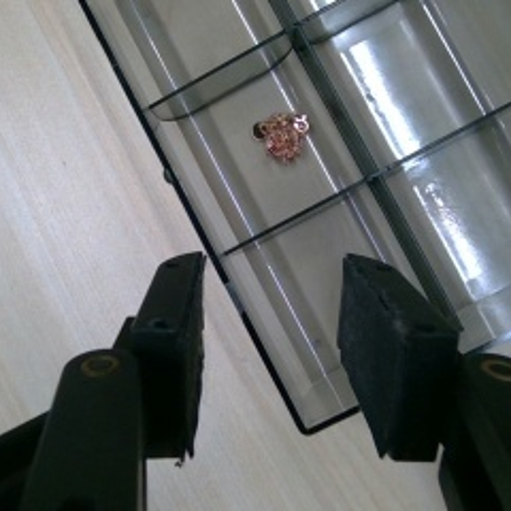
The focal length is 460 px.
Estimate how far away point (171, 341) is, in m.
0.072
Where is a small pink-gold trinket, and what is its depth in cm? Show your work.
Pixel: (284, 133)
Edge pixels: (256, 137), (305, 137)
Size in the image = 305 - 256 = 49 px
Actual size: about 1.9 cm
Depth = focal length * actual size / size in the image = 460 * 1.9 / 49 = 17.8 cm
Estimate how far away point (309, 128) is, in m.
0.182
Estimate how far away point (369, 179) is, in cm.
17.4
